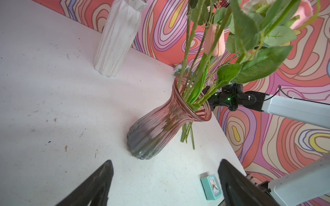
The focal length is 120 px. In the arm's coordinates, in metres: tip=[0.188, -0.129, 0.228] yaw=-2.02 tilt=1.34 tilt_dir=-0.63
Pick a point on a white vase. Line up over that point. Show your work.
White vase: at (117, 35)
Spot straight below the gripper: (91, 204)
Error right in the image ≈ -0.104 m, ignoring height (the point only appears right of the landing spot because of the viewpoint)
Error up in the image ≈ 0.306 m
Image right, in the arm's axes = (cos(yaw), sin(yaw)) = (cos(-2.02), sin(-2.02)) = (-0.434, -0.901)
Image up, in the arm's axes = (-sin(yaw), cos(yaw)) = (0.901, -0.434)
Move = error right * image right + error up * image up = -0.104 * (-0.434, -0.901) + 0.306 * (0.901, -0.434) = (0.321, -0.039) m
New position = tip + move = (0.188, -0.129) + (0.321, -0.039) = (0.509, -0.168) m
Length of the move = sqrt(0.321^2 + (-0.039)^2) = 0.323 m
Lined up to begin with (within 0.02 m)? 0.323 >= 0.02, so no
